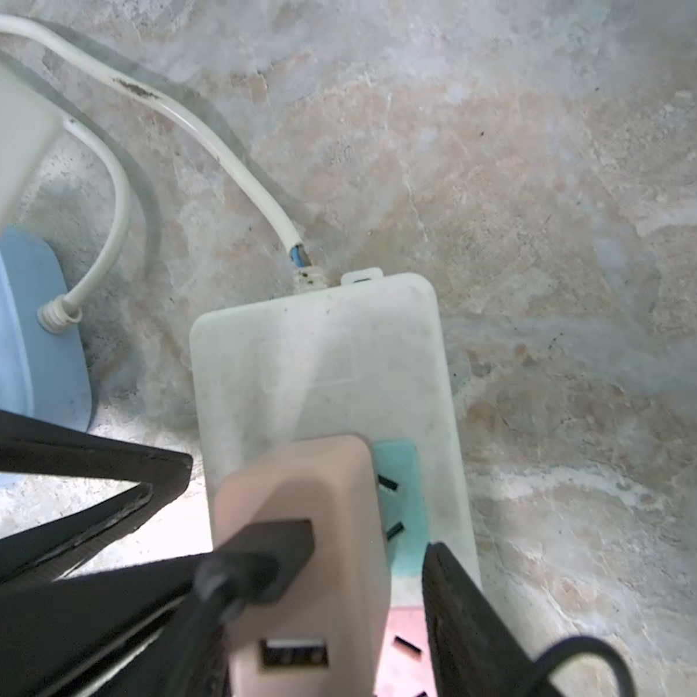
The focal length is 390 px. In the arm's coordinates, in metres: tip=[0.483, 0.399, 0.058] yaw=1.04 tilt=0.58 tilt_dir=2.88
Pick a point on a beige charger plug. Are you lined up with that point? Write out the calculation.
Beige charger plug: pixel (304, 645)
Spot straight below the gripper: (324, 567)
Error right in the image ≈ 0.001 m
Error up in the image ≈ 0.000 m
Image right, in the arm's axes = (cos(yaw), sin(yaw)) = (cos(1.04), sin(1.04)) = (0.506, 0.862)
Image up, in the arm's axes = (-sin(yaw), cos(yaw)) = (-0.862, 0.506)
Move = error right × image right + error up × image up = 0.001 × (0.506, 0.862) + 0.000 × (-0.862, 0.506) = (0.001, 0.001) m
Target = tip + move = (0.483, 0.399) + (0.001, 0.001) = (0.484, 0.400) m
Length of the move = √(0.001² + 0.001²) = 0.001 m
Lined up (within 0.02 m)? 0.001 < 0.02, so yes
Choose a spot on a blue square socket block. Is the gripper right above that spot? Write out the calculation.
Blue square socket block: pixel (392, 453)
Spot straight below the gripper: (324, 567)
Error right in the image ≈ 0.016 m
Error up in the image ≈ 0.024 m
Image right, in the arm's axes = (cos(yaw), sin(yaw)) = (cos(1.04), sin(1.04)) = (0.506, 0.862)
Image up, in the arm's axes = (-sin(yaw), cos(yaw)) = (-0.862, 0.506)
Move = error right × image right + error up × image up = 0.016 × (0.506, 0.862) + 0.024 × (-0.862, 0.506) = (-0.013, 0.026) m
Target = tip + move = (0.483, 0.399) + (-0.013, 0.026) = (0.470, 0.425) m
Length of the move = √((-0.013)² + 0.026²) = 0.029 m
Lined up (within 0.02 m)? 0.029 ≥ 0.02, so no
